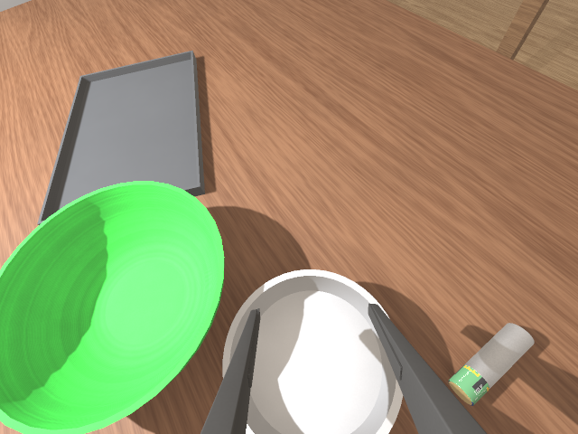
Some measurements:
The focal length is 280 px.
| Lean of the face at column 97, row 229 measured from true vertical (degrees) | 33 |
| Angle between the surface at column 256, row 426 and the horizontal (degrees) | 85 |
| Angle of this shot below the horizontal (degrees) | 60 |
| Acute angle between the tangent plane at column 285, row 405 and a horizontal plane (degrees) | 0 |
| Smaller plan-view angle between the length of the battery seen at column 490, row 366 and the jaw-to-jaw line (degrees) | 33 |
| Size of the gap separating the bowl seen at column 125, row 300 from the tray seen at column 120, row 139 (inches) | 1.0 |
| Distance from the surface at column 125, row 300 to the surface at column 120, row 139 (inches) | 6.7 |
